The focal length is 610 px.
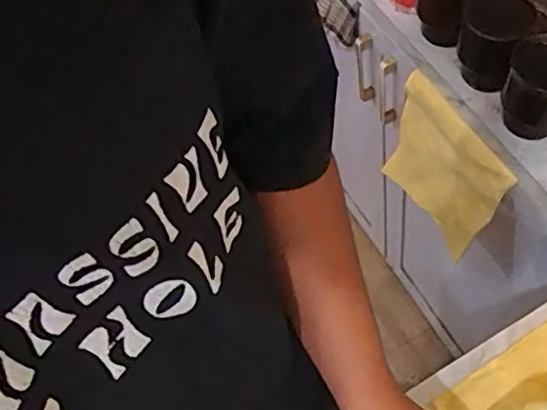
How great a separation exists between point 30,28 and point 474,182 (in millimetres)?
541

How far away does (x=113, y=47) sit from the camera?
38.3 centimetres

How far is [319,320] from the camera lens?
0.420 m

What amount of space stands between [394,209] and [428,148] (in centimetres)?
30.8

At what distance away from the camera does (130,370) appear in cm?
31.0

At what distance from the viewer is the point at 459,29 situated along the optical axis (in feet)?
2.290

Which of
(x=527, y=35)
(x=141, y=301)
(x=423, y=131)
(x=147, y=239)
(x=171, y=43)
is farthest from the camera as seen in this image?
(x=423, y=131)

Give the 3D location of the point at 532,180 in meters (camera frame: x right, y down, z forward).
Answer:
(0.294, -0.028, 0.656)

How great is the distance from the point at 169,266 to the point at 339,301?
0.170m

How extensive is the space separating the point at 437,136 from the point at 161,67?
502mm

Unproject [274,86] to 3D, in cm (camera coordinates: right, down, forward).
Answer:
(0.2, -7.2, 37.7)

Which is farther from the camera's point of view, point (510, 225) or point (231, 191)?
point (510, 225)

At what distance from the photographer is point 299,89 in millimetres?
379

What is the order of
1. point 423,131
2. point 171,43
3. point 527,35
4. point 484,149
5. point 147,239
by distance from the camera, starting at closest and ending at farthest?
point 147,239, point 171,43, point 527,35, point 484,149, point 423,131

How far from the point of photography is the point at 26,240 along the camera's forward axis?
1.319ft

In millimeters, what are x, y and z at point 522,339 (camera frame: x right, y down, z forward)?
(243, 132, 561)

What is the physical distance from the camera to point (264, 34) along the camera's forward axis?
35.9 centimetres

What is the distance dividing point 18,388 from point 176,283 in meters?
0.076

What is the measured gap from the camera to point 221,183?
0.297 metres

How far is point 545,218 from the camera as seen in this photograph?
2.194ft

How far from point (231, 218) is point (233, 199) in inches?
0.54

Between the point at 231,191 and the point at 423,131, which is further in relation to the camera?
the point at 423,131

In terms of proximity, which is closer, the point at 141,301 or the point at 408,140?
the point at 141,301
